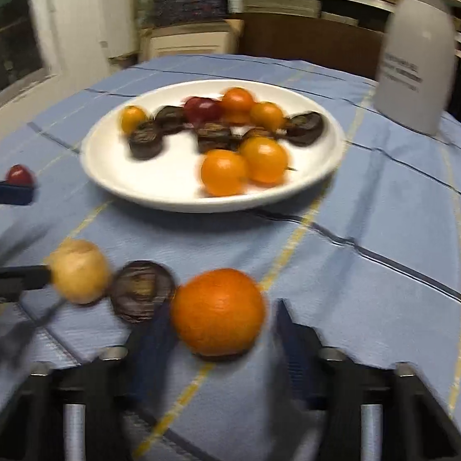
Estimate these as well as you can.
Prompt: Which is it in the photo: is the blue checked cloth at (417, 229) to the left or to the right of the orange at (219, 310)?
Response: right

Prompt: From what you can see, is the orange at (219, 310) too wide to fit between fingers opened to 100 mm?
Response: no

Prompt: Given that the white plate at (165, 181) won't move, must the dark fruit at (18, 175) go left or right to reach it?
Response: right

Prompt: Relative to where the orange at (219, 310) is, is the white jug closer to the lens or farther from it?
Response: farther

